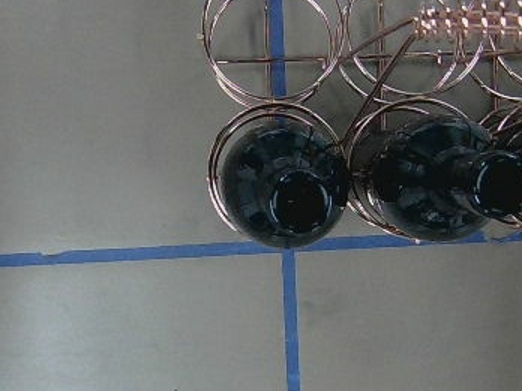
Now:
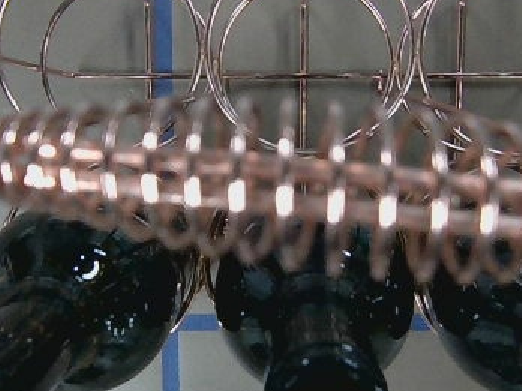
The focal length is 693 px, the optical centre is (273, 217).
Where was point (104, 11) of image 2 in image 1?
[232, 13]
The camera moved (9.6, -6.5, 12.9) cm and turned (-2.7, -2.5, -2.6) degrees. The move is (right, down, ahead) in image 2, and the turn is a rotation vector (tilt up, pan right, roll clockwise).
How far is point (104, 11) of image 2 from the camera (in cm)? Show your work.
Match in image 1: (232, 13)
Lens distortion: small
With the camera's turn undone = (232, 13) rotated by (2.7, 2.5, 2.6) degrees = (272, -24)
Parallax in x = 272 - 104 = 168 px
Pixels from centre = 272 - 273 = -1 px
Depth = (focal length * move right - pixels from centre * move ahead) / parallax = (693 * 9.6 - (-1) * 12.9) / 168 = (6652.8 - (-12.9)) / 168 = 6665.7 / 168 = 39.7 cm
